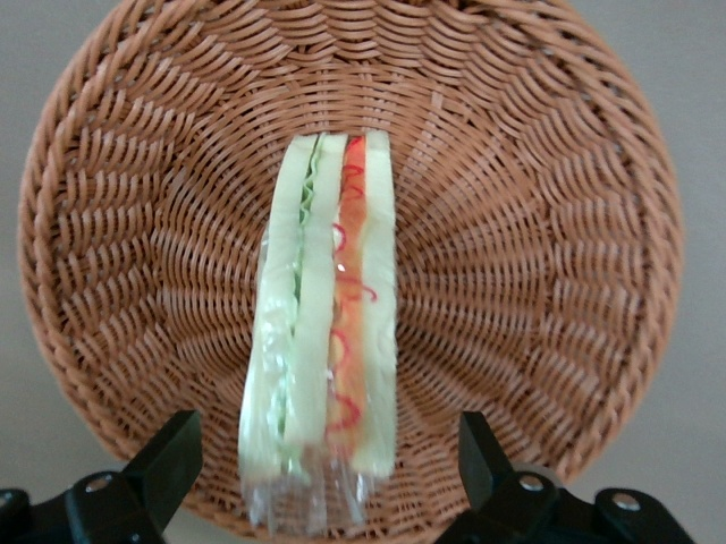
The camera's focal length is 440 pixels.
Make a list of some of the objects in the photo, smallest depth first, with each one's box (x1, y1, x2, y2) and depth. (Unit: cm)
- wrapped sandwich: [238, 131, 396, 534]; 13.5 cm
- brown wicker basket: [19, 0, 682, 543]; 22.8 cm

